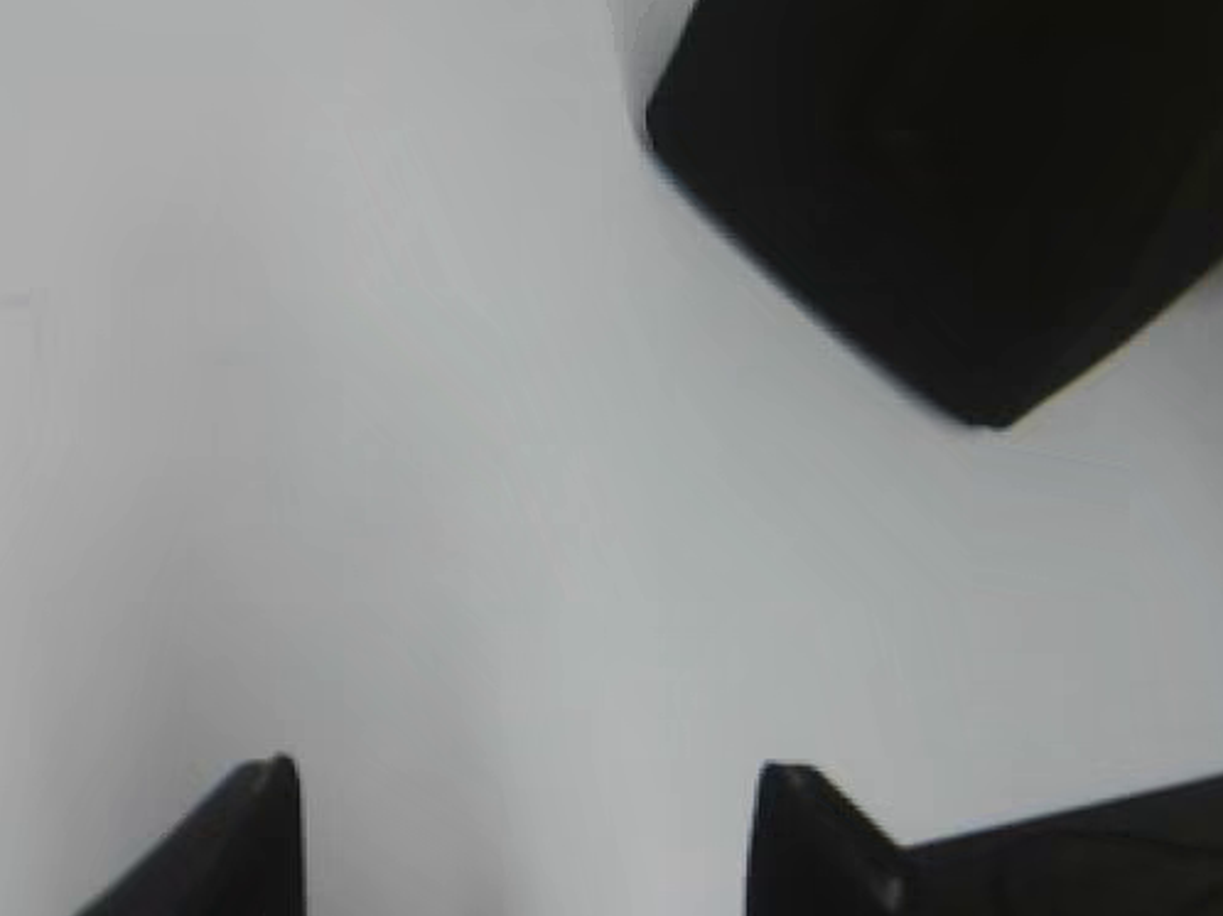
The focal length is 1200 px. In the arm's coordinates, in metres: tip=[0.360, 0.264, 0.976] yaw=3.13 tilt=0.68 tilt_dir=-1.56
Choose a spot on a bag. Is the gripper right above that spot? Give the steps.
Bag: pixel (968, 170)
Spot straight below the gripper: (528, 901)
Error right in the picture ≈ 0.107 m
Error up in the picture ≈ 0.173 m
Picture right, in the arm's axes = (cos(yaw), sin(yaw)) = (cos(3.13), sin(3.13)) = (-1.000, 0.012)
Picture up, in the arm's axes = (-sin(yaw), cos(yaw)) = (-0.012, -1.000)
Move = error right × picture right + error up × picture up = 0.107 × (-1.000, 0.012) + 0.173 × (-0.012, -1.000) = (-0.109, -0.172) m
Goal = tip + move = (0.360, 0.264) + (-0.109, -0.172) = (0.251, 0.092) m
Distance to move = √((-0.109)² + (-0.172)²) = 0.204 m
Lined up (within 0.02 m)? 0.204 ≥ 0.02, so no
